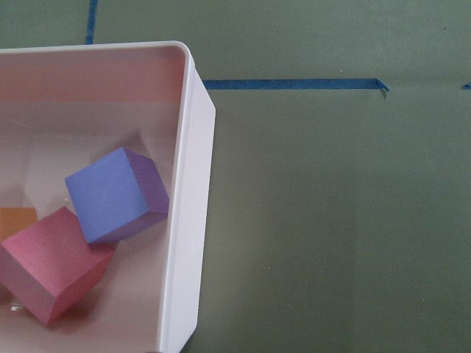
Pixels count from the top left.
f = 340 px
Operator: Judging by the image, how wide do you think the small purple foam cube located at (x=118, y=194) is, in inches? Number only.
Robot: 3
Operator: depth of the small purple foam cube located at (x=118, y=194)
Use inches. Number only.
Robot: 11
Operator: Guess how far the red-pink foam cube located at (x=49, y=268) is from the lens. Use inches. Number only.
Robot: 11
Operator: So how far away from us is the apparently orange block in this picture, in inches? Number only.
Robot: 13
